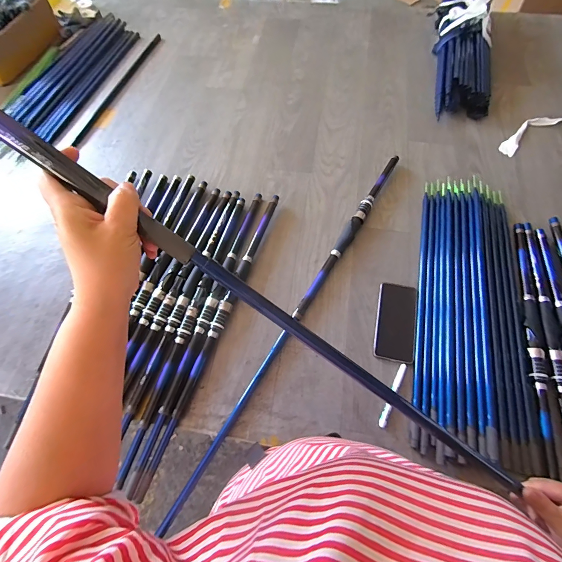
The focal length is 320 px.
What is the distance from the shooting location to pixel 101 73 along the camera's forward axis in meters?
1.054

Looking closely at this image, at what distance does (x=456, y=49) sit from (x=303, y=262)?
0.841 meters

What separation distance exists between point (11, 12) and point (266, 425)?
56.26 inches

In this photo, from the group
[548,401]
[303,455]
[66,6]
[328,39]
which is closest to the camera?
[303,455]

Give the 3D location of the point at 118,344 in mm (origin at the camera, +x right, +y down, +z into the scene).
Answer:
(-141, 55, 278)

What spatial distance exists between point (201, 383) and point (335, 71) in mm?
987

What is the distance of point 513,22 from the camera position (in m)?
1.124

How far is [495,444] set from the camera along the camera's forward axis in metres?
0.506

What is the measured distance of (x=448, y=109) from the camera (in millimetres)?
902

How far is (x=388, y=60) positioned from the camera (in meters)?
1.011

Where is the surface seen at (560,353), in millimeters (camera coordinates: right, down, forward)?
(515, 134, 591)

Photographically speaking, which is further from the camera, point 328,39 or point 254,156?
point 328,39

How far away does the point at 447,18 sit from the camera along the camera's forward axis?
1018 mm

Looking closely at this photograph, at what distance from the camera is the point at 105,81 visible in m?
1.042

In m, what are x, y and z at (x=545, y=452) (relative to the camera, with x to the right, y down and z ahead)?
(0.439, 0.285, 0.533)

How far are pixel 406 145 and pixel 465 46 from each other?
41.1 centimetres

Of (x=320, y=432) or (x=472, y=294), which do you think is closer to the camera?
(x=320, y=432)

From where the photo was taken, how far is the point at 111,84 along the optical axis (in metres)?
1.037

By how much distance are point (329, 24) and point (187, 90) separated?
1.918 feet

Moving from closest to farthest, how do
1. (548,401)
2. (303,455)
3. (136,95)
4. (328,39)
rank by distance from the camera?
(303,455) < (548,401) < (136,95) < (328,39)

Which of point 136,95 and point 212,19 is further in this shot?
point 212,19

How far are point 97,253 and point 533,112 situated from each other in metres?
1.227

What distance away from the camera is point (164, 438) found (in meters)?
0.552
